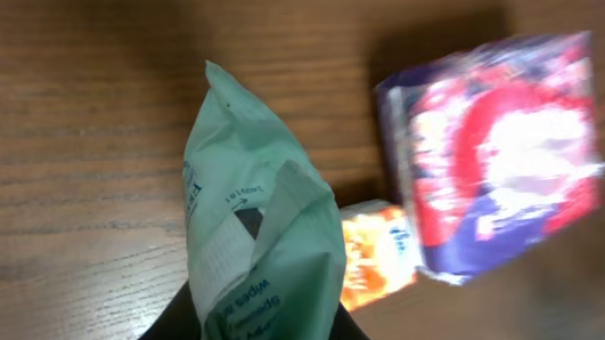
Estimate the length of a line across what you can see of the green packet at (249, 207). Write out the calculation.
True size ≈ 3.1 cm
Edge pixels: (186, 211), (334, 202)
Size in the image = √((334 − 186)² + (211 − 202)²) = 148 px
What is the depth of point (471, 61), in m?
0.196
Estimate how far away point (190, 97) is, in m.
0.200
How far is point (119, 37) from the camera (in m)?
0.185
